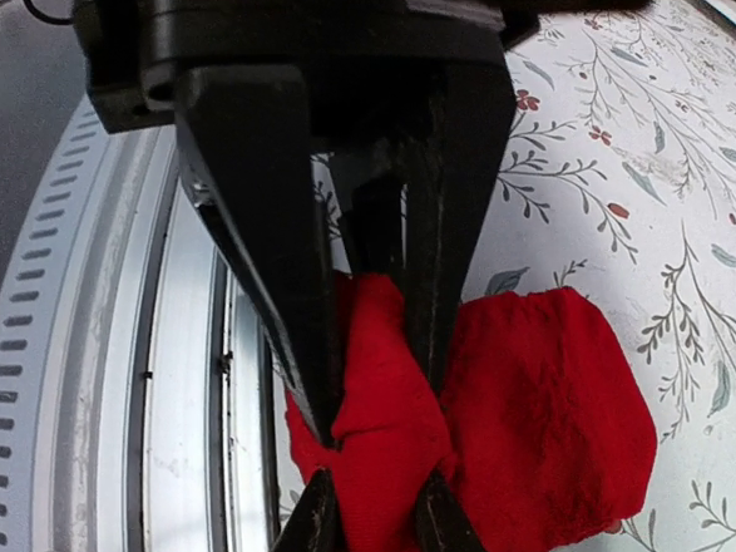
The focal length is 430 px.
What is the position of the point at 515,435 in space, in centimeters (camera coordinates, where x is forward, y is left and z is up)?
(11.3, -4.3, -4.6)

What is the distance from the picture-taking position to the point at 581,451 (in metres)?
0.109

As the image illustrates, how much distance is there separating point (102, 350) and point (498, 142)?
144 mm

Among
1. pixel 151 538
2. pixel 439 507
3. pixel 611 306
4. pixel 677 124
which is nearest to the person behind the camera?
pixel 439 507

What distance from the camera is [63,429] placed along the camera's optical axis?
0.117 metres

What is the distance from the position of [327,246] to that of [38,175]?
0.668 ft

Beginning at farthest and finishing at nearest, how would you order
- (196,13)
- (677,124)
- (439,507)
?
(677,124)
(439,507)
(196,13)

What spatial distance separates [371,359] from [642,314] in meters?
0.122

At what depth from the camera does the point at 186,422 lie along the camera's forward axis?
4.88 inches

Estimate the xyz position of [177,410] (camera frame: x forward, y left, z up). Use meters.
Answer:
(0.126, 0.062, -0.044)

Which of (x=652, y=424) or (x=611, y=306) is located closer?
(x=652, y=424)

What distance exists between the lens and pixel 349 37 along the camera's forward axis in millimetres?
65

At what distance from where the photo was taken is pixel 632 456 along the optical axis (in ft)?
0.352

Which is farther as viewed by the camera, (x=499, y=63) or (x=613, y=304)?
(x=613, y=304)

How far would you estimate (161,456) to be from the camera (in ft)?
0.386

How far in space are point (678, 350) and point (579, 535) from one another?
0.085m

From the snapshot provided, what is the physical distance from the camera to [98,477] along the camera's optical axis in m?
0.110

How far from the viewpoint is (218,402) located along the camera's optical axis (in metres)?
0.128

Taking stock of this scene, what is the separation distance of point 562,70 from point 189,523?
0.975ft

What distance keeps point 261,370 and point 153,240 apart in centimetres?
7.3

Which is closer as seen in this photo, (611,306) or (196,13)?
(196,13)

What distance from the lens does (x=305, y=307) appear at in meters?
0.074

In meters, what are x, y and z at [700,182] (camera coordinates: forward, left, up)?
(0.185, -0.186, 0.051)
